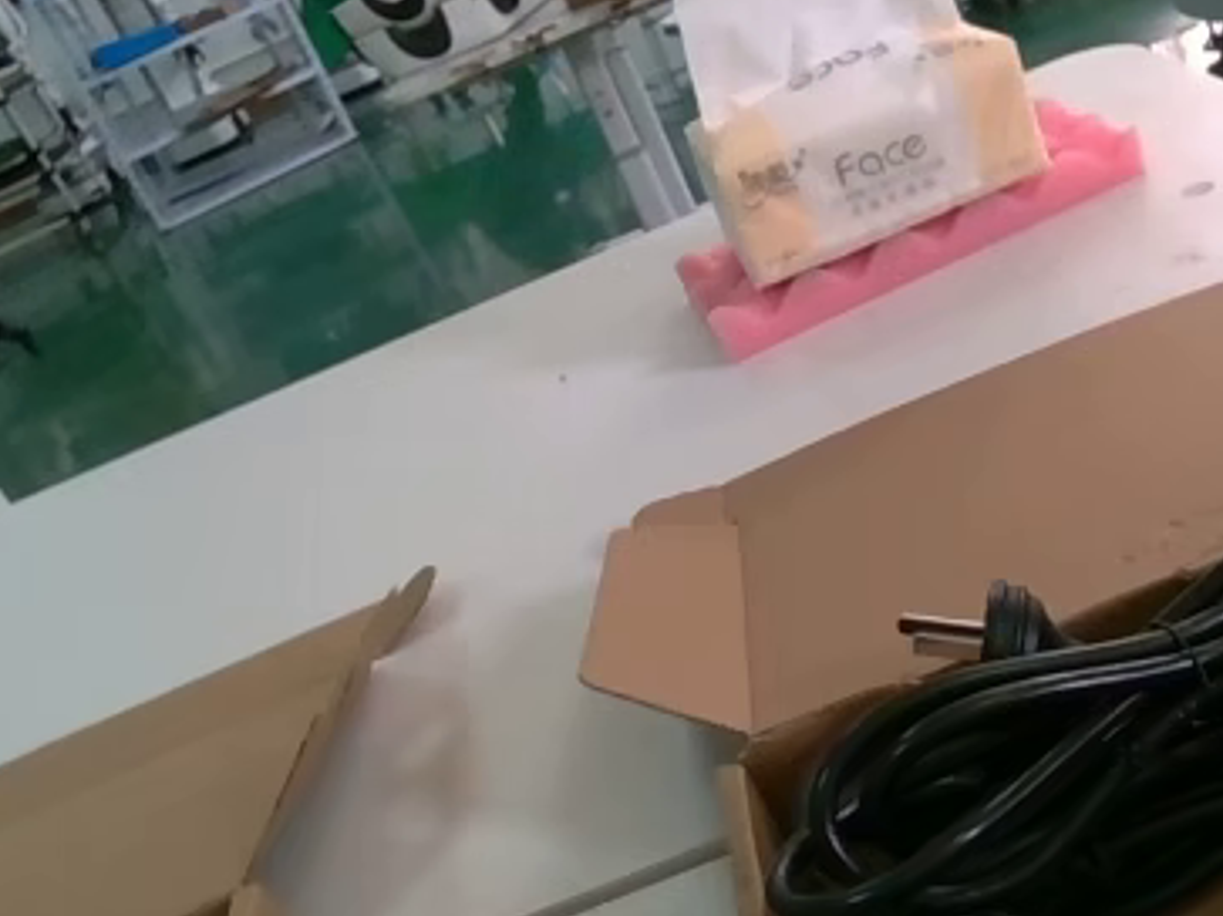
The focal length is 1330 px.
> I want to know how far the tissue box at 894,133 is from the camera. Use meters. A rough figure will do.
0.63 m.
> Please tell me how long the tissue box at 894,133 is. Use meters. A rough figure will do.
0.16 m.
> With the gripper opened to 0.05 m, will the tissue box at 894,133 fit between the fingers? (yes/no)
No.
